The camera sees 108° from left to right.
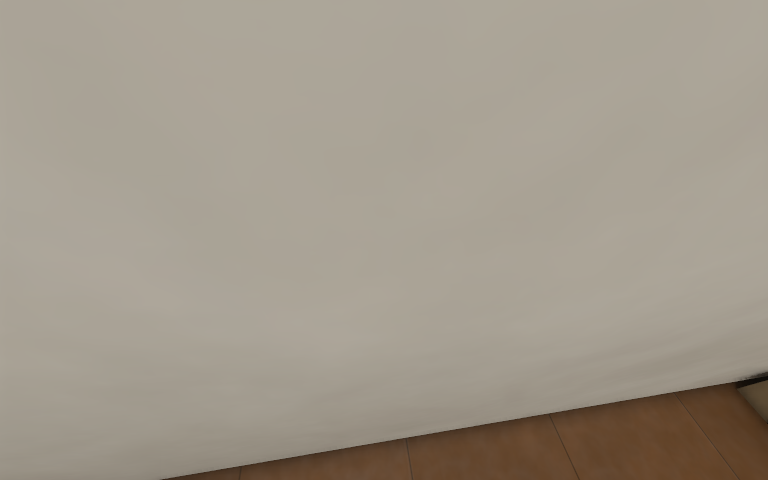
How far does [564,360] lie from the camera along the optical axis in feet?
1.338

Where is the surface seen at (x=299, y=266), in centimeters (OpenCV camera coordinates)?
(-4.9, 1.5, 16.1)

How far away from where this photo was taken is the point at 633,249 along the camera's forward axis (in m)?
0.201

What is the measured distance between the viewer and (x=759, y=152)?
0.477 feet

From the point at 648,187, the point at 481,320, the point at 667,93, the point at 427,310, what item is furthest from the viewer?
the point at 481,320

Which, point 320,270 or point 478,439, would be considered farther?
point 478,439

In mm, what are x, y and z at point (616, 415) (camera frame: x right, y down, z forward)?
(721, 544, 866)

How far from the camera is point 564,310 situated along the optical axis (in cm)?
26.7

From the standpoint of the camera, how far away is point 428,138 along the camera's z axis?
0.369ft

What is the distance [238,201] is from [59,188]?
0.062 metres

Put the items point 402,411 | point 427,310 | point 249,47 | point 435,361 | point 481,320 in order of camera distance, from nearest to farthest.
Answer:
point 249,47 → point 427,310 → point 481,320 → point 435,361 → point 402,411

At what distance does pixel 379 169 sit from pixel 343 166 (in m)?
0.015

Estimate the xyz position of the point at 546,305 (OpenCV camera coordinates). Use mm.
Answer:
(146, 59, 252)

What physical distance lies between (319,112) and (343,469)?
934 millimetres

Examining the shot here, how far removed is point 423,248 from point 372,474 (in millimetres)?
854

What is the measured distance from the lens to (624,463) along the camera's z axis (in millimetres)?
787

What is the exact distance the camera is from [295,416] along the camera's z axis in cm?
42.7

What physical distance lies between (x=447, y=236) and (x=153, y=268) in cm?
15.8

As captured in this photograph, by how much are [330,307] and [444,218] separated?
4.17 inches

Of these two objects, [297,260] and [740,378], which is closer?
[297,260]

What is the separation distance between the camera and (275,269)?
160 millimetres

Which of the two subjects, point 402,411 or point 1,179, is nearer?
point 1,179

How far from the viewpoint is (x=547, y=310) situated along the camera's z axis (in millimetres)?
261
